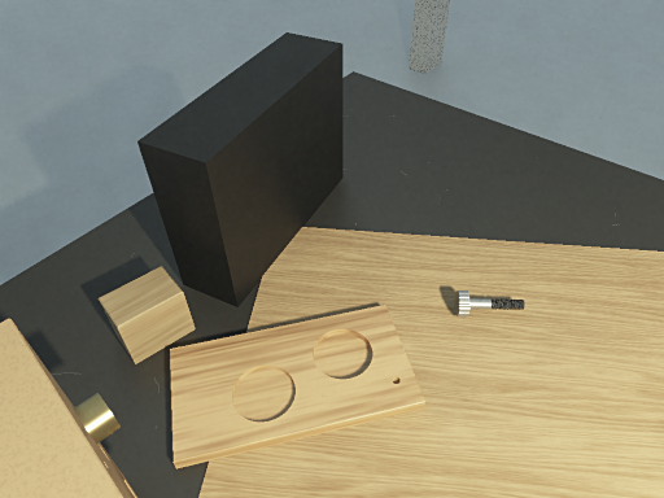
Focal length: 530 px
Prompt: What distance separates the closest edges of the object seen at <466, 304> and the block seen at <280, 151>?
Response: 5.6 inches

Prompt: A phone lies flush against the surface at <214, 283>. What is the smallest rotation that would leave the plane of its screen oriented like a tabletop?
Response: 90°

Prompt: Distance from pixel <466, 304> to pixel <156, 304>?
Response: 8.3 inches

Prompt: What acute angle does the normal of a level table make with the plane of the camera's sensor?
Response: 45°

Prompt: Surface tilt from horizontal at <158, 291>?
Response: 0°

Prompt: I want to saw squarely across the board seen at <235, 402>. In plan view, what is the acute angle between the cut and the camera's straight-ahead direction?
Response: 14°

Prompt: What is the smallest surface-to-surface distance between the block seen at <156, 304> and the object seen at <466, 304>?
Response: 7.4 inches

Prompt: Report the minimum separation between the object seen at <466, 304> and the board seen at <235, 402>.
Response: 1.9 inches

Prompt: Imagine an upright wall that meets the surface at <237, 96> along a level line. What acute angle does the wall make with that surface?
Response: 90°

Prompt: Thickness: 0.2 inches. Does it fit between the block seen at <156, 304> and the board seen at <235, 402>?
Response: Yes

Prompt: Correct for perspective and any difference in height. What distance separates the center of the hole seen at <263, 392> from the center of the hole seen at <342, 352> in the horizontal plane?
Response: 2.3 inches

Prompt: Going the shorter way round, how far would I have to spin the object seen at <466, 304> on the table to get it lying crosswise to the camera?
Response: 2°

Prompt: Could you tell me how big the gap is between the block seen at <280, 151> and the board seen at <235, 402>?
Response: 1.3 inches

